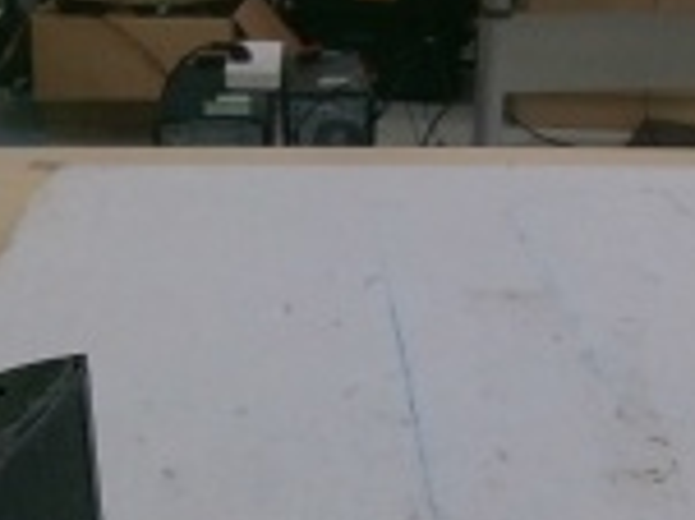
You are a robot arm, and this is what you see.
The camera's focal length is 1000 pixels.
### Determine whether the spot at pixel [269, 301] is positioned at a distance of less than 70 cm from the camera. Return a boolean.
True

### Which is nearer to us in this shot, the spot at pixel [536, 269] or the spot at pixel [411, 398]?
The spot at pixel [411, 398].

### Please estimate how far the spot at pixel [411, 398] lies from the spot at pixel [582, 25]. (Unit: cm) No need to be exact.
179 cm.

### What's the depth to the spot at pixel [582, 25] in cm? No need to be exact.
194 cm.

### is the spot at pixel [232, 260] nearer to camera compared to the spot at pixel [310, 6]
Return a boolean.
True

